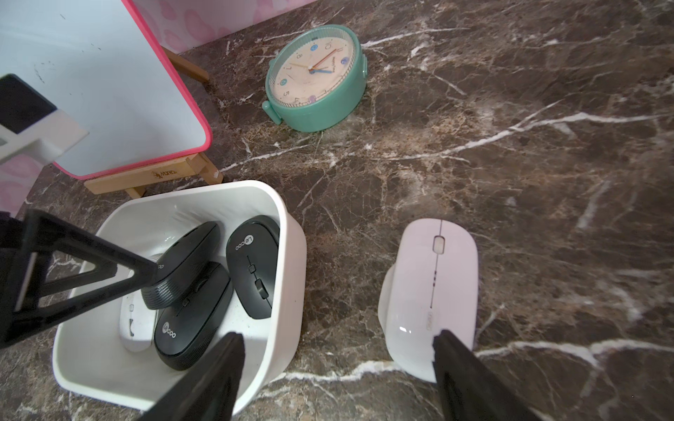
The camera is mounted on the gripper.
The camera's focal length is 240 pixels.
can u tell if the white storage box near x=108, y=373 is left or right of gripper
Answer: Left
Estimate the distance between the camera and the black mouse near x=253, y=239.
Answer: 9.1 inches
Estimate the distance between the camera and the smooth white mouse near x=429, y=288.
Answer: 6.5 inches
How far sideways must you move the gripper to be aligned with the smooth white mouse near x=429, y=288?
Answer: Right by 2.6 inches
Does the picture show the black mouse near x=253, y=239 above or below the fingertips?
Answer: Above
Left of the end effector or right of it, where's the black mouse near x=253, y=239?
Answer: Left
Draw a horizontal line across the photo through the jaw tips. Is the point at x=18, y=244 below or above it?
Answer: Above
